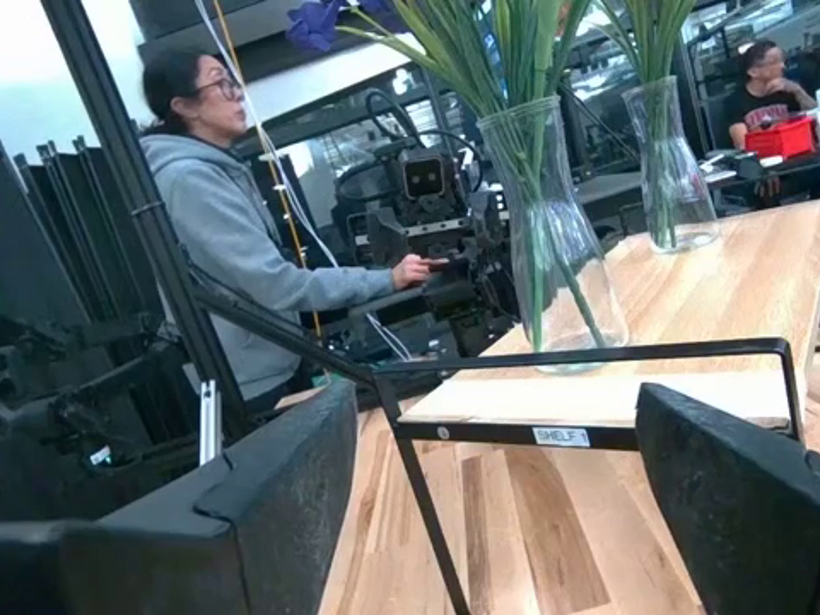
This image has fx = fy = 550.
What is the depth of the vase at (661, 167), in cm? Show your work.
Actual size ≈ 4.6 cm
Endpoints: (641, 172), (695, 159)
Size in the image = √((695 - 641)² + (172 - 159)²) = 56 px
Depth = focal length · actual size / size in the image = 550 · 4.6 / 56 = 45.2 cm
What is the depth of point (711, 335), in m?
0.296
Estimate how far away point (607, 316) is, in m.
0.316
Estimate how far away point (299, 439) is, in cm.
7.9
